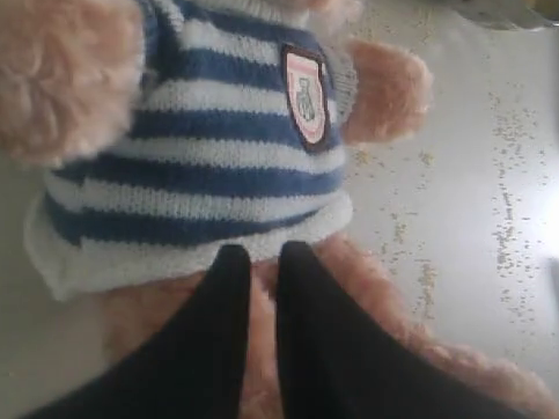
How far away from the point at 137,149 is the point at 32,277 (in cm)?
8.8

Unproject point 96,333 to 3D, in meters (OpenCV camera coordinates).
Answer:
(-0.071, 0.048, 0.228)

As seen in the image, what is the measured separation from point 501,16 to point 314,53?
0.671 feet

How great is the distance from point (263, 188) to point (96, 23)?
0.076 metres

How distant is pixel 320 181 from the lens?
198 mm

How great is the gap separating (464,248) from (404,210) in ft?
0.210

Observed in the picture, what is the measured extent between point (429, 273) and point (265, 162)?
0.218 meters

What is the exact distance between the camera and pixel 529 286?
0.434 meters

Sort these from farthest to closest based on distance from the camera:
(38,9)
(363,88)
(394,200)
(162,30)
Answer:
(394,200) → (363,88) → (162,30) → (38,9)

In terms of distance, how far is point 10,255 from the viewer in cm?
21.0

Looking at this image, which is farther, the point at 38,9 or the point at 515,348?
the point at 515,348

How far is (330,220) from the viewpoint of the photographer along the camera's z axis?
0.673 feet

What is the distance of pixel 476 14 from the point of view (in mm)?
361

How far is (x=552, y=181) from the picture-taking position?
47.3 centimetres

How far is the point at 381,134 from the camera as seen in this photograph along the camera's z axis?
0.261 m

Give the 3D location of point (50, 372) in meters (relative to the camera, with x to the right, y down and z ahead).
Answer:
(-0.085, 0.060, 0.216)

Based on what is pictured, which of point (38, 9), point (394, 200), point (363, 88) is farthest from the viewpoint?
point (394, 200)

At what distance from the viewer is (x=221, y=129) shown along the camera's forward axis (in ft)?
0.540

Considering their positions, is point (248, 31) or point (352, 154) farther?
point (352, 154)

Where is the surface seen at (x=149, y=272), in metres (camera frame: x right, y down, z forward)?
(-0.037, 0.018, 0.163)

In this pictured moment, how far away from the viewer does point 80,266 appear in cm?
16.6

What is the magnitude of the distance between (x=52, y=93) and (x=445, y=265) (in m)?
0.310
